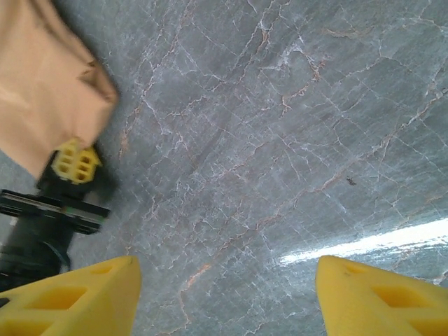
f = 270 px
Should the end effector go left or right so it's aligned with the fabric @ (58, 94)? left
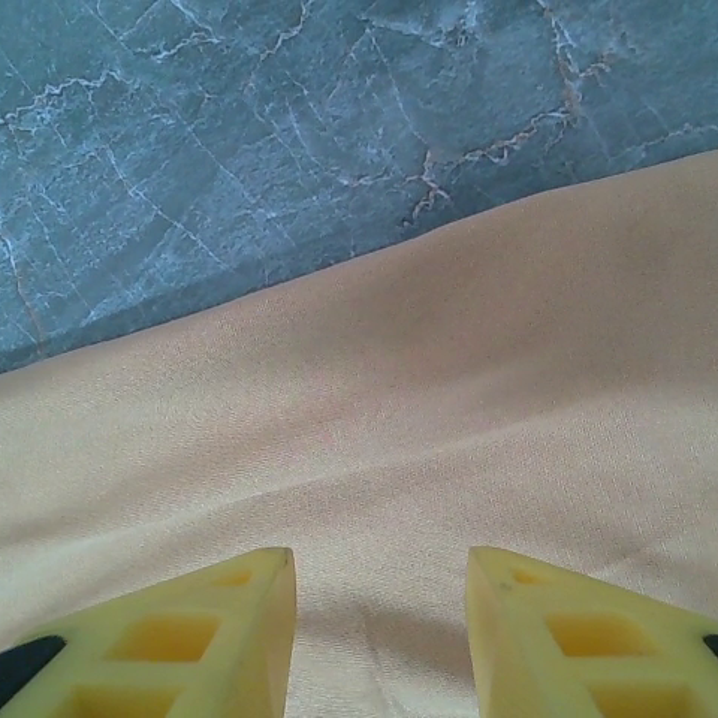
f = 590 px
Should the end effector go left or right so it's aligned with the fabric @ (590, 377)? right
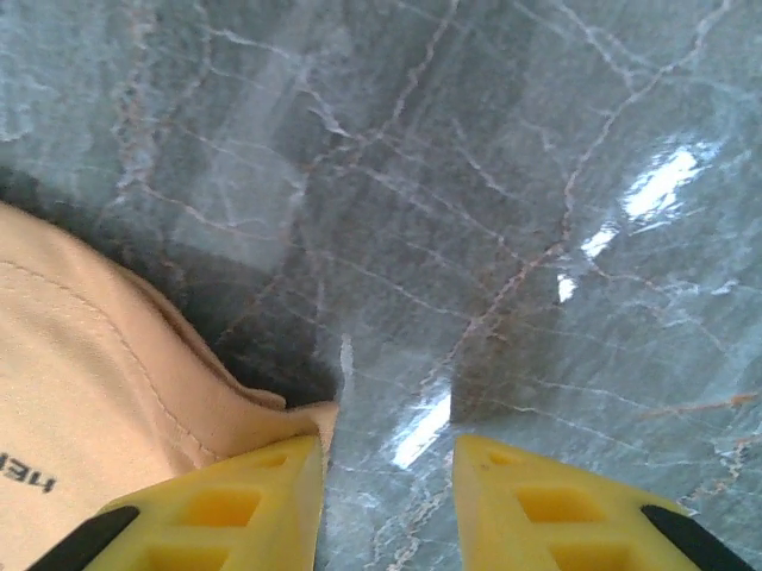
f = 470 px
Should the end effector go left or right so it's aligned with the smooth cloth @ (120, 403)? left
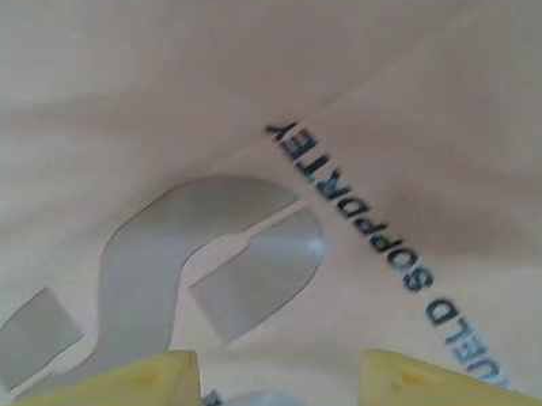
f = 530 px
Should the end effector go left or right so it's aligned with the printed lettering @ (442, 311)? right
